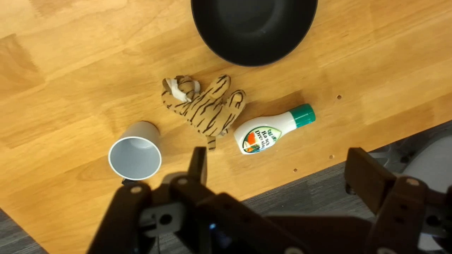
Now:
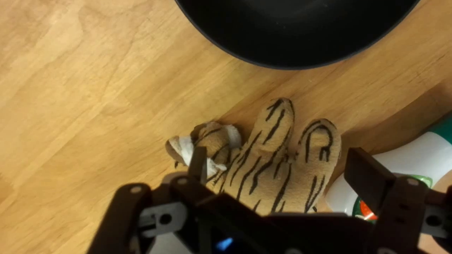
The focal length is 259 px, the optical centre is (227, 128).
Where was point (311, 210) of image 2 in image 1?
[225, 130]
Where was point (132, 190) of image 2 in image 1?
on the gripper
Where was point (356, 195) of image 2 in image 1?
[248, 132]
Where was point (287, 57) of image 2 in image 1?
[234, 57]
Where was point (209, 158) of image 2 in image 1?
[185, 94]
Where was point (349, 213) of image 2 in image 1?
[242, 140]
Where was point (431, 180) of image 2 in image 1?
[281, 132]
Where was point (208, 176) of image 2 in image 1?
[181, 102]
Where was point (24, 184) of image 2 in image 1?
[53, 80]
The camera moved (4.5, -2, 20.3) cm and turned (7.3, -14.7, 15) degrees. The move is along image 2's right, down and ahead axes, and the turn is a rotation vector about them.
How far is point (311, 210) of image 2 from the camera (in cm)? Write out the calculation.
Match in image 1: (225, 130)
Lens distortion: small
Without the rotation = (225, 130) rotated by (-7.3, 14.7, -15) degrees = (297, 155)
Parallax in y = 155 - 210 = -55 px
Pixels from centre = 155 - 128 = 27 px
Depth = (focal length · move down - pixels from centre · move ahead) / parallax = (259 · (-2) - 27 · 20.3) / (-55) = (-518 - 548.1) / (-55) = -1066.1 / (-55) = 19.4 cm
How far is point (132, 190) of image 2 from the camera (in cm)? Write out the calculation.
Match in image 1: it moves with the camera, so can't triangulate
Depth by eye ≈ 10.5 cm
